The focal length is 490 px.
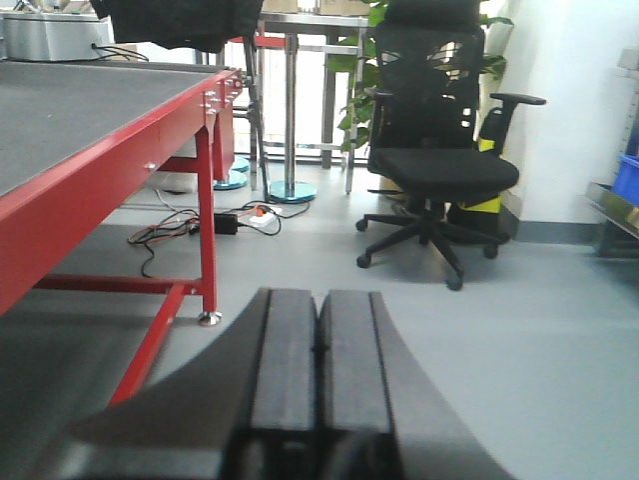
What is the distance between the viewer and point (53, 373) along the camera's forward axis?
1394mm

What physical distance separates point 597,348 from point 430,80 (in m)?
1.213

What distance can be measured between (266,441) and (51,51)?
186.5cm

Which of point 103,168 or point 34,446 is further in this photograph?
point 34,446

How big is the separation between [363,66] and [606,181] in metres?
1.269

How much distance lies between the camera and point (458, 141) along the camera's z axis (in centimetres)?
222.7

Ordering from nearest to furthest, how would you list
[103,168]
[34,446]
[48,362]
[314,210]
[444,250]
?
1. [103,168]
2. [34,446]
3. [48,362]
4. [444,250]
5. [314,210]

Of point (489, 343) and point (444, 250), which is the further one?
point (444, 250)

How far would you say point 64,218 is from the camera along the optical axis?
2.001 ft

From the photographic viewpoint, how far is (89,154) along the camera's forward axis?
2.026 feet

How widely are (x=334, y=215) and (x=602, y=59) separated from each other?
1.351m

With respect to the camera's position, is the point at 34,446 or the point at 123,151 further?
the point at 34,446

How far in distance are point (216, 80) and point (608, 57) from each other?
161.0 cm

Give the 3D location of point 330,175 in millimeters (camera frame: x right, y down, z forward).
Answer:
(139, -265, 3210)

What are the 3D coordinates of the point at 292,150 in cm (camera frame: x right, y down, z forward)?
(-9.6, -35.7, 267.7)

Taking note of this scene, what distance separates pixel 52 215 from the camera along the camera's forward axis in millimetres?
578

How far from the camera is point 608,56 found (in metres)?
2.034

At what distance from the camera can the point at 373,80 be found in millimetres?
2589

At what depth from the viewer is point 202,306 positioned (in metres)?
1.732

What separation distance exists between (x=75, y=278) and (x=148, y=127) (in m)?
0.957

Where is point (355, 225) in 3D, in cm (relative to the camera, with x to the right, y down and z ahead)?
(22.5, 4.6, 238.8)

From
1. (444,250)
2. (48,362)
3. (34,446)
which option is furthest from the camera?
(444,250)

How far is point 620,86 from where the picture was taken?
2.066 m
